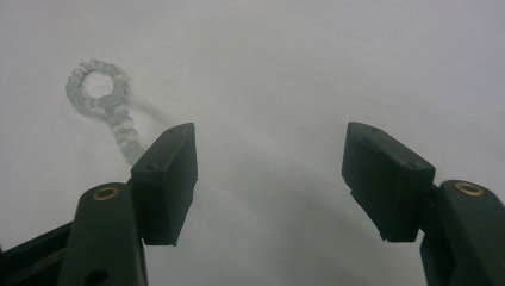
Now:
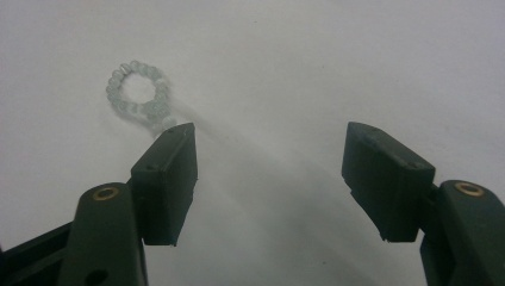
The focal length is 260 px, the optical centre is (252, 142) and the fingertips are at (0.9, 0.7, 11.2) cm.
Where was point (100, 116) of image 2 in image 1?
[61, 112]
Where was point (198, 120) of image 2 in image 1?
[156, 113]
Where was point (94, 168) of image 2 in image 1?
[56, 163]
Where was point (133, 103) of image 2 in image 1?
[92, 98]
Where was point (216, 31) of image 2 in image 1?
[173, 29]
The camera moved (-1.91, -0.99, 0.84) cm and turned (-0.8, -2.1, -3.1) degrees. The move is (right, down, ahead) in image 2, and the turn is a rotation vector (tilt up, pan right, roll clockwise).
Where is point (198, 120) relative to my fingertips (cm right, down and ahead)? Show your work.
Match in image 1: (156, 113)
Lens distortion: small
Without the rotation = (156, 113) rotated by (0.8, 2.1, 3.1) degrees = (168, 105)
Disparity in x = 168 - 198 = -30 px
Pixels from centre = 168 - 252 = -84 px
Depth = (focal length * move right - pixels from centre * move ahead) / disparity = (260 * (-1.91) - (-84) * 0.84) / (-30) = (-496.6 - (-70.56)) / (-30) = -426.04 / (-30) = 14.2 cm
Right of the camera = (x - centre x) * depth / focal length = (198 - 252) * 14.2 / 260 = -2.9 cm
Down from the camera = (y - centre y) * depth / focal length = (120 - 142) * 14.2 / 260 = -1.2 cm
From the fingertips = (right, down, depth) - fingertips = (-2.9, -1.2, 14.2) - (0.9, 0.7, 11.2) = (-3.8, -1.9, 3.0) cm
Between the fingers? no
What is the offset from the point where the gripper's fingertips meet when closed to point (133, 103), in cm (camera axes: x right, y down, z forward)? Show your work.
Match in image 1: (92, 98)
Lens distortion: small
Without the rotation = (92, 98) rotated by (0.8, 2.1, 3.1) degrees = (107, 87)
Disparity in x = 107 - 133 = -26 px
Pixels from centre = 107 - 252 = -145 px
Depth = (focal length * move right - pixels from centre * move ahead) / disparity = (260 * (-1.91) - (-145) * 0.84) / (-26) = (-496.6 - (-121.8)) / (-26) = -374.8 / (-26) = 14.4 cm
Right of the camera = (x - centre x) * depth / focal length = (133 - 252) * 14.4 / 260 = -6.6 cm
Down from the camera = (y - centre y) * depth / focal length = (103 - 142) * 14.4 / 260 = -2.2 cm
From the fingertips = (right, down, depth) - fingertips = (-6.6, -2.2, 14.4) - (0.9, 0.7, 11.2) = (-7.5, -2.9, 3.2) cm
Between the fingers? no
